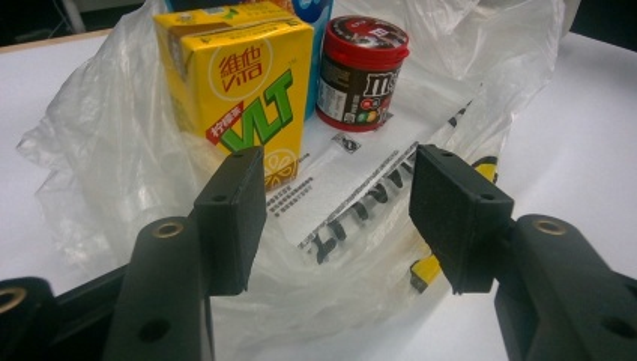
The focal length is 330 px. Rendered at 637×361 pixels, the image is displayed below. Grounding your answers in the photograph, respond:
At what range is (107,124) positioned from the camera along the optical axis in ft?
0.393

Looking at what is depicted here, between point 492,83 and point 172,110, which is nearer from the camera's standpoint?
point 172,110

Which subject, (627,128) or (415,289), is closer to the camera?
(415,289)

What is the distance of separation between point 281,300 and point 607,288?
0.097 metres

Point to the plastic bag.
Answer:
(113, 181)

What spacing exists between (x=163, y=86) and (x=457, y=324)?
193 millimetres

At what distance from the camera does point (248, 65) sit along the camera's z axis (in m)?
0.150

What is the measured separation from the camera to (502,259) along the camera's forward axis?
0.077 m

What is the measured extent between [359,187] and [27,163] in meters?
0.228

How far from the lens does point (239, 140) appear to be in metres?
0.175

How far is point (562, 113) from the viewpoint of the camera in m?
0.349

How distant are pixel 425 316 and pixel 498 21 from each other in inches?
8.85

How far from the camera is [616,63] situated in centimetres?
46.2

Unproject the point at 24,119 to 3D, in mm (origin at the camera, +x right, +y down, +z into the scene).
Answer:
(-225, -47, 248)

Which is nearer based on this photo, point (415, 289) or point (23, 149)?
point (23, 149)

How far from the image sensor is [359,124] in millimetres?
271

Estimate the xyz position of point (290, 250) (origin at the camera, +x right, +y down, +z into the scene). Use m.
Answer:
(-0.012, 0.031, 0.145)

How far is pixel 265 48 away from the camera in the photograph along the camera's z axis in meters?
0.150
